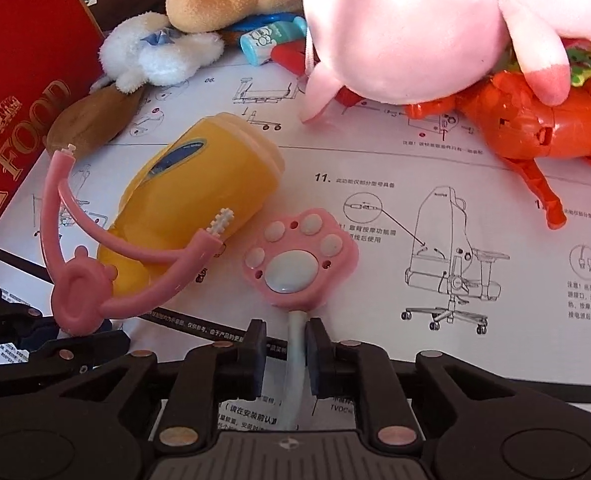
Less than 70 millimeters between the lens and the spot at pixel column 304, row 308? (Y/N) N
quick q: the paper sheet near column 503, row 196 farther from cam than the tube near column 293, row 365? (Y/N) Y
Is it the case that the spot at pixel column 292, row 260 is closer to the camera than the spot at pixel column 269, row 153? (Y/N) Y
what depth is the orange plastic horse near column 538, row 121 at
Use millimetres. 158
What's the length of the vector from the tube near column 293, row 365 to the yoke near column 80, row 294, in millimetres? 102
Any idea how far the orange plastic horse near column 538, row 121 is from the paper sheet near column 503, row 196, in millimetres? 49
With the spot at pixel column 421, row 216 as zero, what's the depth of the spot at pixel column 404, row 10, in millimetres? -47
